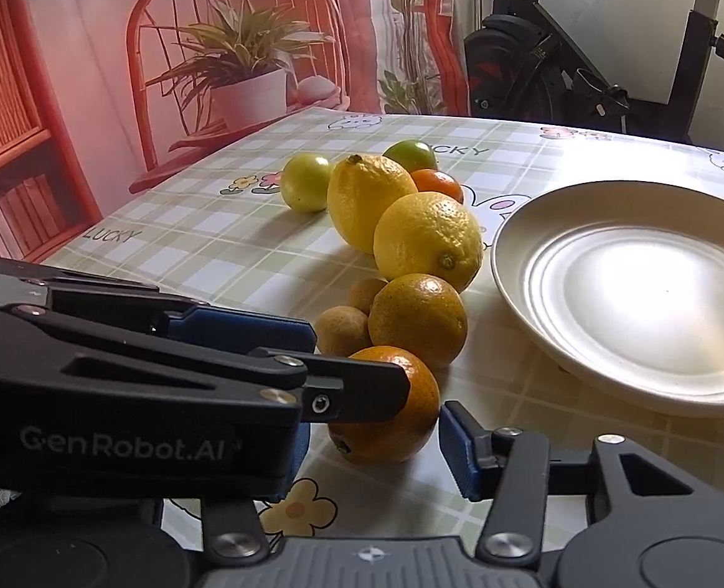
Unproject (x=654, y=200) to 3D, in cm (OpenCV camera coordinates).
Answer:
(19.5, -6.3, 26.2)

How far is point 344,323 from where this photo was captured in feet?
0.696

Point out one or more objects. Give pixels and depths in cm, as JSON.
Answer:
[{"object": "printed backdrop", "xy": [126, 43], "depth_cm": 57.6}]

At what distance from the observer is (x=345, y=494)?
164 mm

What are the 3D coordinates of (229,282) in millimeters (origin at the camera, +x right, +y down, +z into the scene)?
(-89, -8, 303)

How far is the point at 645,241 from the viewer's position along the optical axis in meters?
0.252

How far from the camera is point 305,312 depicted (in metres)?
0.262

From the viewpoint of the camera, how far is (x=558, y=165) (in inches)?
14.76

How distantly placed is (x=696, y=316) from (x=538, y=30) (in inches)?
44.15

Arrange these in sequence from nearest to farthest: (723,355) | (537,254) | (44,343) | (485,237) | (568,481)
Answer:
1. (44,343)
2. (568,481)
3. (723,355)
4. (537,254)
5. (485,237)

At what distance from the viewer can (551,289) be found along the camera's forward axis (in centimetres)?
22.9

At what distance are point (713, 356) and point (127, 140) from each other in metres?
0.767

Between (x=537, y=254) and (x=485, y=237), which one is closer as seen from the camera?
(x=537, y=254)

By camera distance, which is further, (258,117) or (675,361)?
(258,117)

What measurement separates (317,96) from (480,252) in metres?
0.690

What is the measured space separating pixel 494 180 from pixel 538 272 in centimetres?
15.1

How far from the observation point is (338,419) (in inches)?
4.97

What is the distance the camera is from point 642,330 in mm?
196
